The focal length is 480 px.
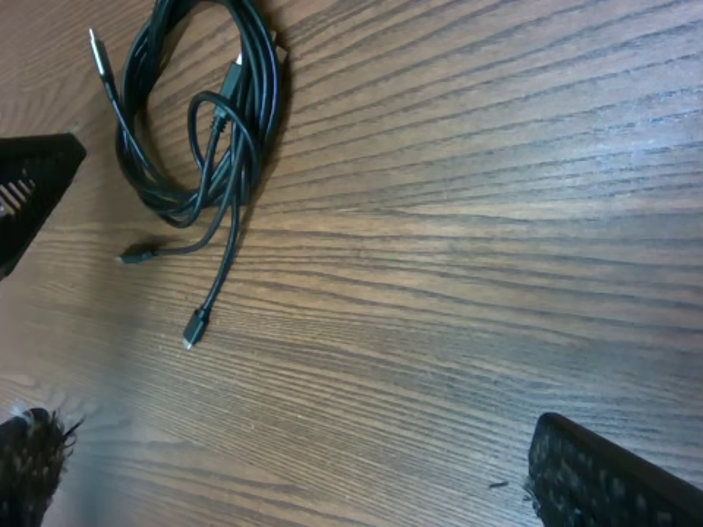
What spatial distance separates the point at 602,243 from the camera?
180 mm

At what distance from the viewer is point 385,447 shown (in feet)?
0.801

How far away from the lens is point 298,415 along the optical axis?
0.900 ft

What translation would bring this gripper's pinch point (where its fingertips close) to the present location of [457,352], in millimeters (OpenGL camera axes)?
(56, -5, -122)

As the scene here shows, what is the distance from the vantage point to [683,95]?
6.37 inches

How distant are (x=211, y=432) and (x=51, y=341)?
0.236 meters

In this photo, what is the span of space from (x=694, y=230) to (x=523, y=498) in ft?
0.411

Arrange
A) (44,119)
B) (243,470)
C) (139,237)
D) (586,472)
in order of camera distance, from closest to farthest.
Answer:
(586,472), (243,470), (139,237), (44,119)

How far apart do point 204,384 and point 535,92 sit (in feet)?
0.856

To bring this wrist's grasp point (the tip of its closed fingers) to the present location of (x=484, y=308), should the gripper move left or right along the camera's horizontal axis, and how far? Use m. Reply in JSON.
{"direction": "right", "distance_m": 0.065}

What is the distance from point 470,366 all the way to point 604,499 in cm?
13.5

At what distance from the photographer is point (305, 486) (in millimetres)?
280

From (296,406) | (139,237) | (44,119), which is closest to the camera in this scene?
(296,406)

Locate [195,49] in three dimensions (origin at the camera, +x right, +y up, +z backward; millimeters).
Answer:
(-93, 129, -275)

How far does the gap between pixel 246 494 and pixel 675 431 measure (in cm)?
24.5

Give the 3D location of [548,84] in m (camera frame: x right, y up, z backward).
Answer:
(0.072, 0.066, -0.181)

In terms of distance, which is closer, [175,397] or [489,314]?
[489,314]

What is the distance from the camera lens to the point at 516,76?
7.34 inches

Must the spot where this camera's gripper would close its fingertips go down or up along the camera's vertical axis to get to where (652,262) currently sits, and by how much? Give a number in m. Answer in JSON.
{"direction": "up", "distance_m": 0.035}

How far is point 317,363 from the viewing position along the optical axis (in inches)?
10.27

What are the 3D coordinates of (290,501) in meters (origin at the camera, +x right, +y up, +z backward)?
(-0.037, -0.146, -0.288)

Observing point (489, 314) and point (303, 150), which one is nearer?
point (489, 314)

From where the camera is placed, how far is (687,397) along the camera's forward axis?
0.569ft

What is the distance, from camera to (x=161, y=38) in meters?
0.275

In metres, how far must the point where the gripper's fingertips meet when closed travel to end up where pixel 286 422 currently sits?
0.198

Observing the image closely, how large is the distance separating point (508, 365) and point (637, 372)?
0.146ft

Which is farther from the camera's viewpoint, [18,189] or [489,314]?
[18,189]
